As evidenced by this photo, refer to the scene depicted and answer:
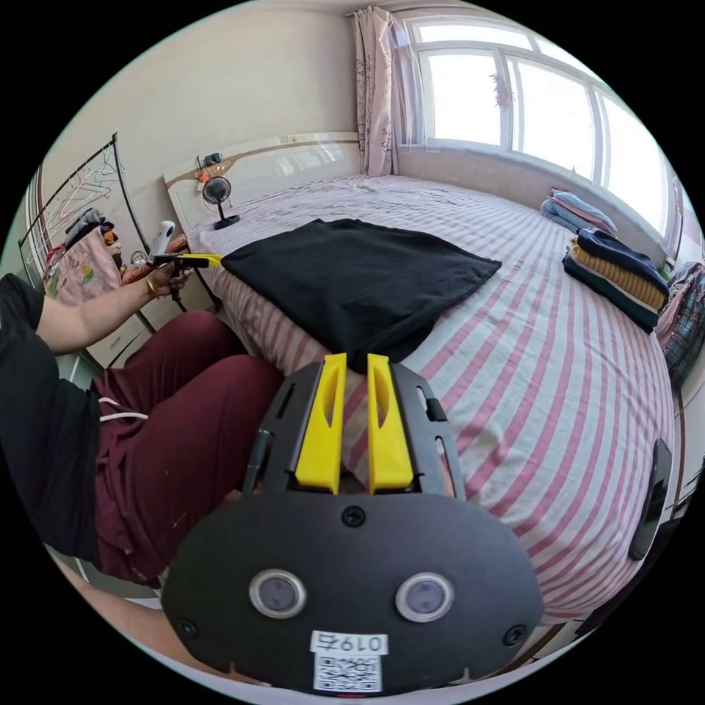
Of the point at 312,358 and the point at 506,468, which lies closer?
the point at 506,468

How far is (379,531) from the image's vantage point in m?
0.041

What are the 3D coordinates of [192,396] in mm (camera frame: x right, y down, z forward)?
(-233, 56, 239)

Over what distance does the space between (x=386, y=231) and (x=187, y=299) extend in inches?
61.89

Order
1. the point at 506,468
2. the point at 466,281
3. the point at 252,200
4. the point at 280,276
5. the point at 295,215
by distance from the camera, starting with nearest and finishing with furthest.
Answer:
the point at 506,468
the point at 466,281
the point at 280,276
the point at 295,215
the point at 252,200

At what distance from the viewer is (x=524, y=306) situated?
0.295m

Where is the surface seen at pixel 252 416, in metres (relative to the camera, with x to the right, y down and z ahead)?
(-0.147, 0.086, 0.268)

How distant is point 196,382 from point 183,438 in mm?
94

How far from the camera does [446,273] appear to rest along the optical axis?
345mm

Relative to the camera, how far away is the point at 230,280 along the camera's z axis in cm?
51.3

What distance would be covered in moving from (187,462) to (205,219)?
1.923 meters

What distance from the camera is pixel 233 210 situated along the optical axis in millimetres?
1246

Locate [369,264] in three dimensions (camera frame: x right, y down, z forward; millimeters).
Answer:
(30, -189, 397)

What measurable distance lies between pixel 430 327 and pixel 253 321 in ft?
1.163

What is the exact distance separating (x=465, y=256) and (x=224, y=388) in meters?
0.537

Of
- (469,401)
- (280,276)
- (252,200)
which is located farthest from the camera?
(252,200)

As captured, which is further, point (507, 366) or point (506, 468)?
point (507, 366)

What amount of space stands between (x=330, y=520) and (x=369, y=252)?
1.591 feet

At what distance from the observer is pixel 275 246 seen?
52.7cm

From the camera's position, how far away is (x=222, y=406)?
24.8cm

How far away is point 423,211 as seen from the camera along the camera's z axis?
74.3 centimetres

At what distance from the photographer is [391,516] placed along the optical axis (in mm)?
44

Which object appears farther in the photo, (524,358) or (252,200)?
(252,200)
